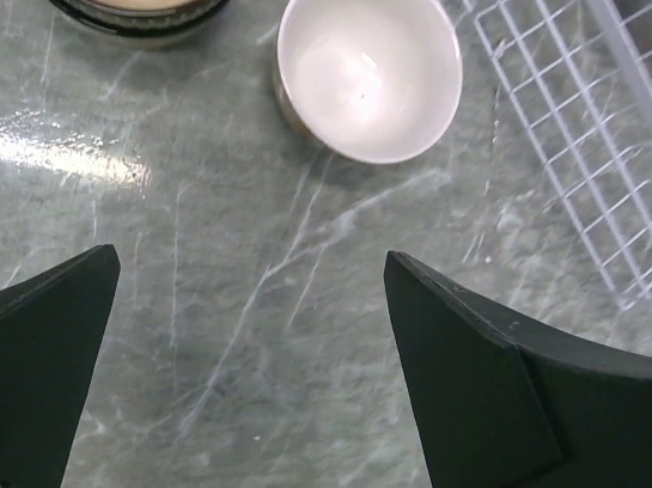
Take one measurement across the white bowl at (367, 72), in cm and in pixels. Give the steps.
Physical size ≈ 11.3 cm
Opposite edges: (284, 12), (455, 110)
Size in pixels = sqrt((455 - 284)^2 + (110 - 12)^2) = 197 px
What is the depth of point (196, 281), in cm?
28.4
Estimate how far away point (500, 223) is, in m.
0.355
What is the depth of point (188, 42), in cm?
29.0
